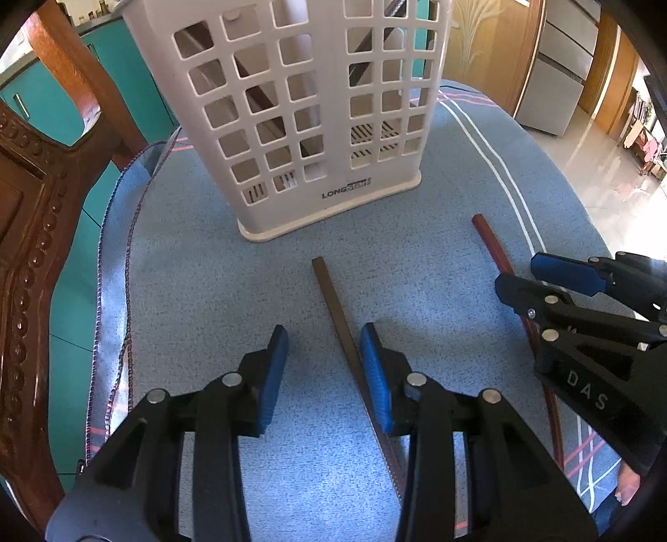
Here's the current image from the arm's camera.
Guess how far point (292, 468) is from the lens.
Answer: It's roughly 10 cm from the lens.
Distance from point (214, 244) to point (258, 79)?
Answer: The distance is about 11 cm.
Determine the distance from point (292, 468) to point (508, 358).
Answer: roughly 13 cm
How far is point (438, 158) located from point (464, 247)?
Answer: Looks like 8 cm.
